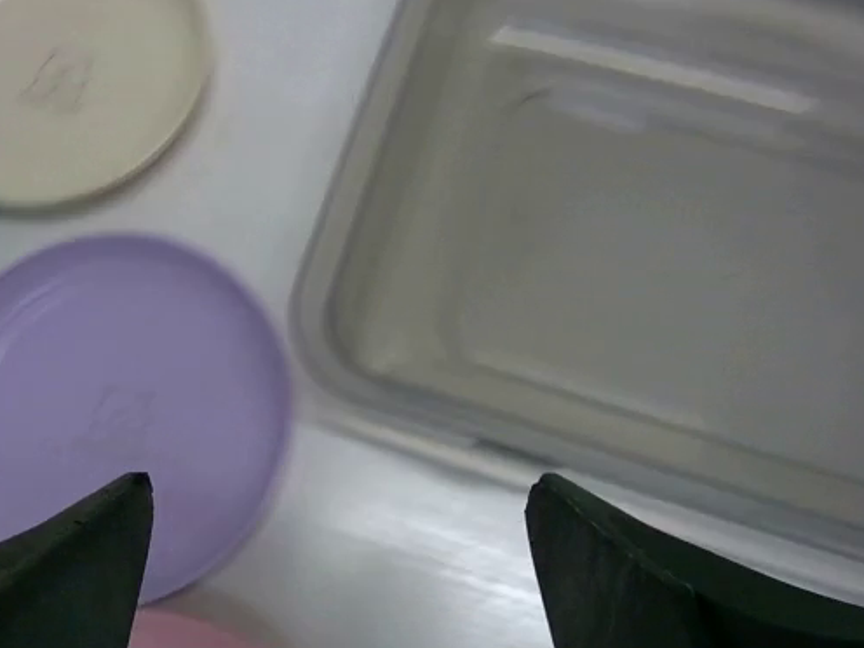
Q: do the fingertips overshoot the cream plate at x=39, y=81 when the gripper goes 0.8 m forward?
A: Yes
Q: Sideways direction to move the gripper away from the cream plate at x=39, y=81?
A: Right
